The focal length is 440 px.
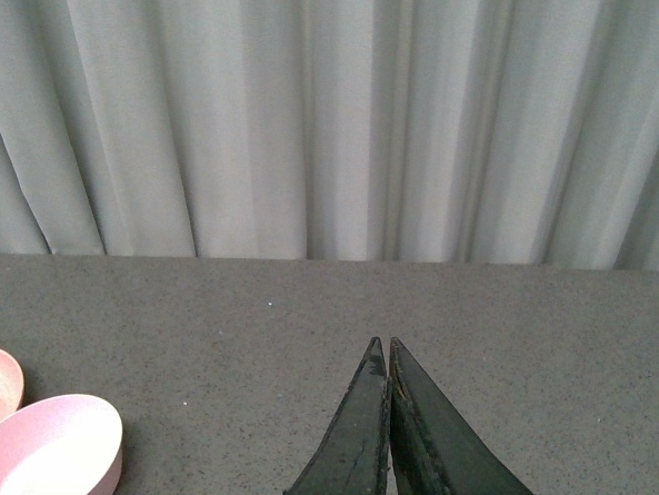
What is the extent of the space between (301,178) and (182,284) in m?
0.227

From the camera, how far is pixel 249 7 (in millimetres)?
512

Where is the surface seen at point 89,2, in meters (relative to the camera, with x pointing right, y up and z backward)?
(-0.271, 0.276, -0.501)

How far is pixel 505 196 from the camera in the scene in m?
0.661

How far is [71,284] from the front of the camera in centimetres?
63.4

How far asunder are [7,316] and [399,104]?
0.589 meters

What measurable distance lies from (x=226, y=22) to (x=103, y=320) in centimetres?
39.8

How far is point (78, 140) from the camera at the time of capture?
619 millimetres

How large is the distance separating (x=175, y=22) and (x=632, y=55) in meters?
0.577

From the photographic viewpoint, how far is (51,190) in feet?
2.071

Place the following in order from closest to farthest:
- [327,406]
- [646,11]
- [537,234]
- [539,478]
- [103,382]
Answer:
1. [539,478]
2. [327,406]
3. [103,382]
4. [646,11]
5. [537,234]

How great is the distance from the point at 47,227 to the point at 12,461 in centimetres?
38.6

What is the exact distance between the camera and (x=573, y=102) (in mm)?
570

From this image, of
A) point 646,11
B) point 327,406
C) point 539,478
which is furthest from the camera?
point 646,11

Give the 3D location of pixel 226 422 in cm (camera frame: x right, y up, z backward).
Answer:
(-10.1, -17.1, -43.2)

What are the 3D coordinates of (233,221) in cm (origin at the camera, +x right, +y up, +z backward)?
(-14.4, 3.9, -67.2)

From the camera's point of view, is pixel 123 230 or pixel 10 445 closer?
pixel 10 445

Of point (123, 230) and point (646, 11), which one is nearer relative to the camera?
point (646, 11)

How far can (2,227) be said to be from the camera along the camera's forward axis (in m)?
0.677

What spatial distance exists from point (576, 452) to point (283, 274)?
1.369 feet

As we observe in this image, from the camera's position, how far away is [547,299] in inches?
23.73

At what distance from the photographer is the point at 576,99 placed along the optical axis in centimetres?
56.7

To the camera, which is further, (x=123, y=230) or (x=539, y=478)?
(x=123, y=230)
